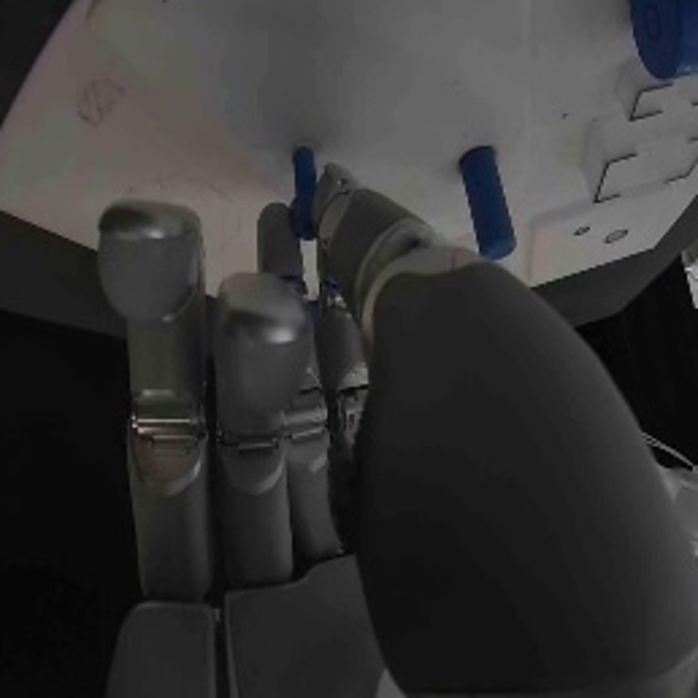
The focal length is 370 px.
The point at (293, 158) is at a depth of 12.5 cm.
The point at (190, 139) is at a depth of 12.8 cm.
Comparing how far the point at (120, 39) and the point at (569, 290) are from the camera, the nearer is the point at (120, 39).
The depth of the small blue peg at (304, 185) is 11.9 cm.
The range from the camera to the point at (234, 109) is 10.3 cm.
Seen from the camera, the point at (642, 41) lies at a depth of 7.8 cm.
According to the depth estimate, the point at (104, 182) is 13.5 cm from the camera.
